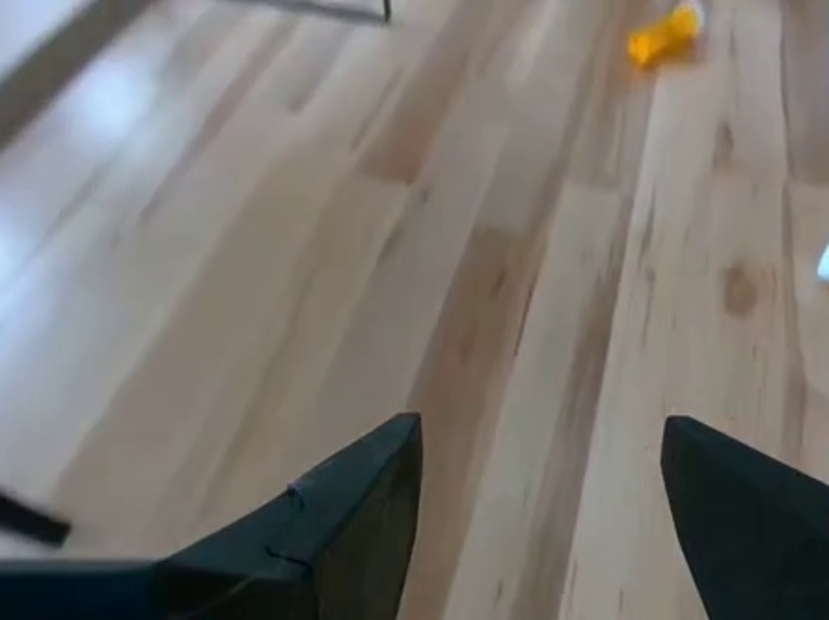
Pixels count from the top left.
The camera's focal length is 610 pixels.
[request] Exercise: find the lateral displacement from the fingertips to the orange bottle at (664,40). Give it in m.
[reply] right by 0.109
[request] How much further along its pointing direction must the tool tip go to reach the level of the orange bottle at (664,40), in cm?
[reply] 39.4
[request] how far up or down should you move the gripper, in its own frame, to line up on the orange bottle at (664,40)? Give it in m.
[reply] up by 0.113
